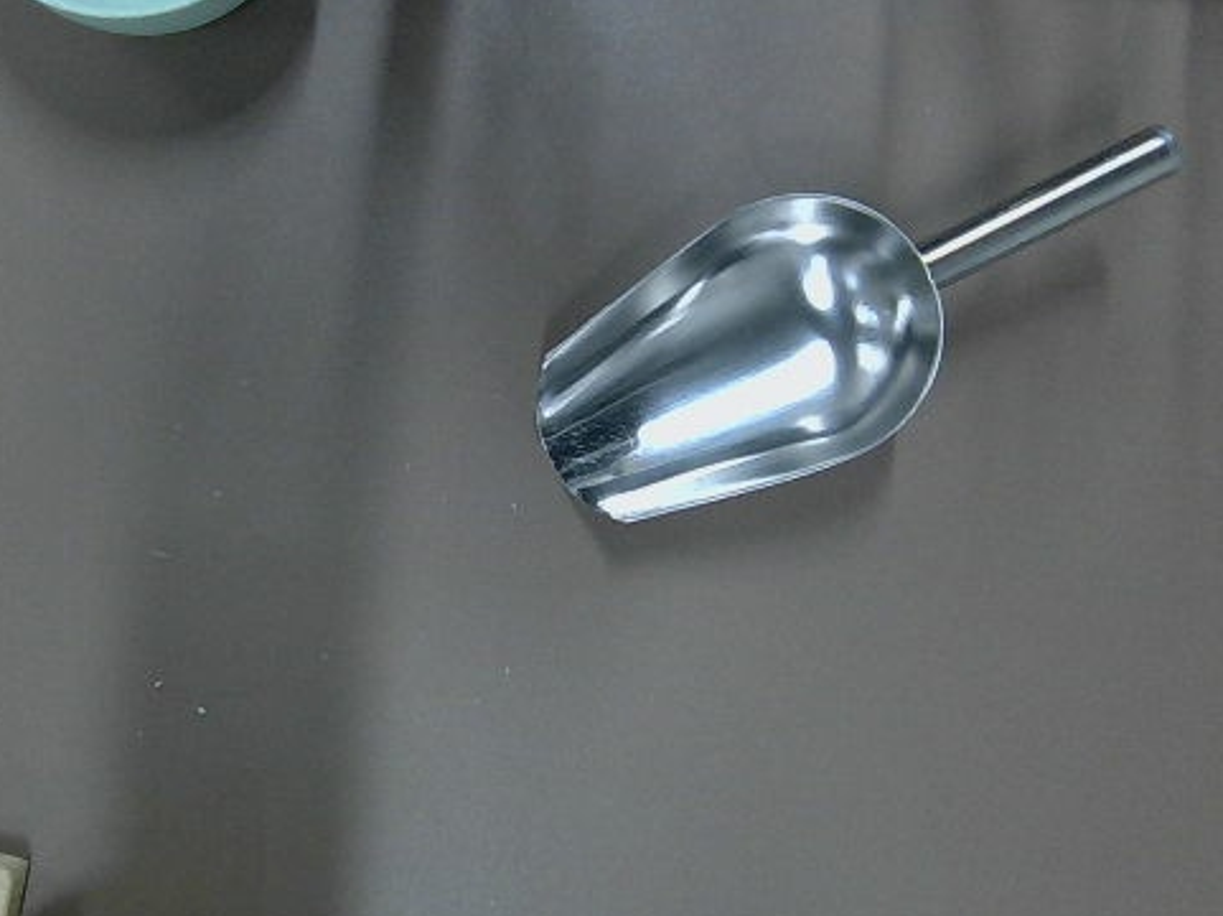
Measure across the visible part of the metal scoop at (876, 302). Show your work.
Real span ~ 20.3 cm
Opposite edges: (540, 437), (1061, 228)
Apparent span = sqrt((1061 - 540)**2 + (437 - 228)**2) = 561 px
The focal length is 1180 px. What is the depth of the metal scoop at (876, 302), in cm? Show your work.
Distance = focal length * real span / apparent span = 1180 * 20.3 / 561 = 42.7 cm
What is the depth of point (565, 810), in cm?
44.8
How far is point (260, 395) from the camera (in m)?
0.462
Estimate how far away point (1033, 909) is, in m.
0.442
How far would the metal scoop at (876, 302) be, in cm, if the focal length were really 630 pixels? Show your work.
Distance = focal length * real span / apparent span = 630 * 20.3 / 561 = 22.8 cm
